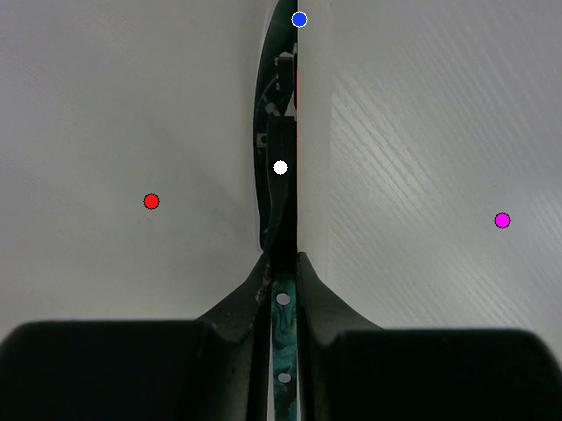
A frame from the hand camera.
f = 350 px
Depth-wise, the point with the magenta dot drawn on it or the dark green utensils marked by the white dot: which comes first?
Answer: The dark green utensils marked by the white dot
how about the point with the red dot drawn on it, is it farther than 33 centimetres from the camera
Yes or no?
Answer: No
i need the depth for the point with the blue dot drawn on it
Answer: 13.7 centimetres
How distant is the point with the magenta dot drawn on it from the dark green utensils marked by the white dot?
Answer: 12.9 centimetres
